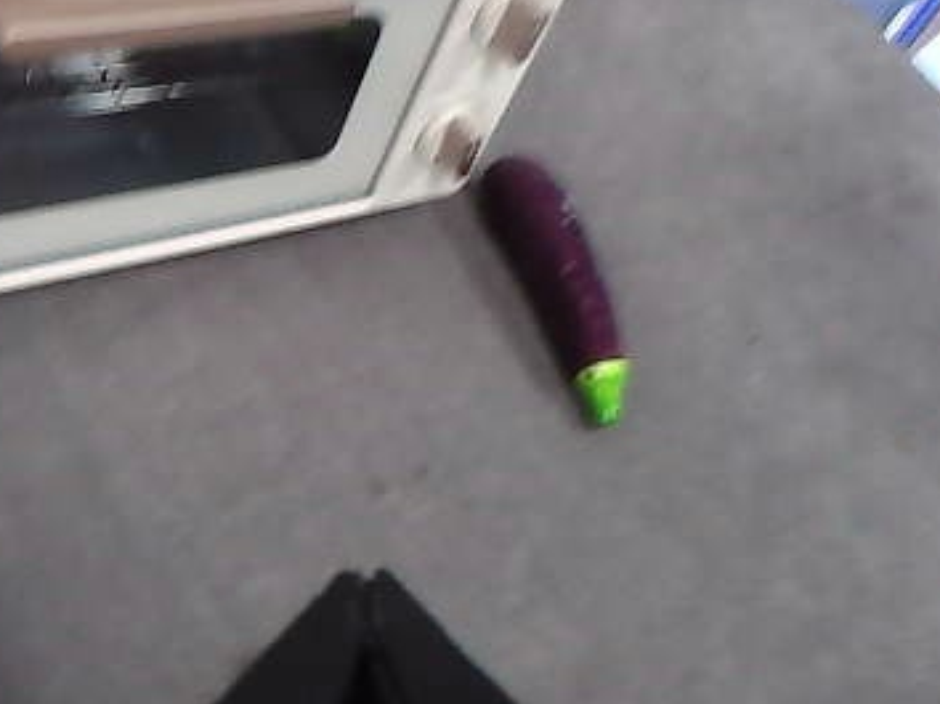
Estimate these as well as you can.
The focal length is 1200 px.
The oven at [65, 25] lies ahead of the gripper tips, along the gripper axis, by twenty-eight centimetres.
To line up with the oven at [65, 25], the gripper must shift left.
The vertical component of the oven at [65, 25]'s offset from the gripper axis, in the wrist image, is four centimetres up.
